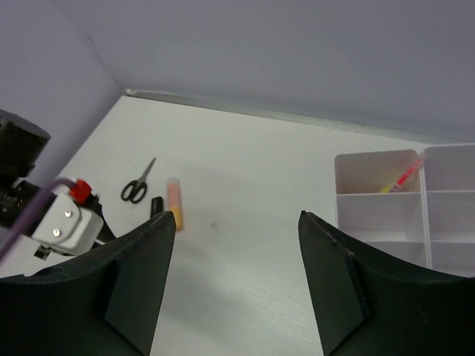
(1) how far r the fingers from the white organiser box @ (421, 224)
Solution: about 0.283 meters
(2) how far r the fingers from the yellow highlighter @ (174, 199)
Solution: about 0.436 meters
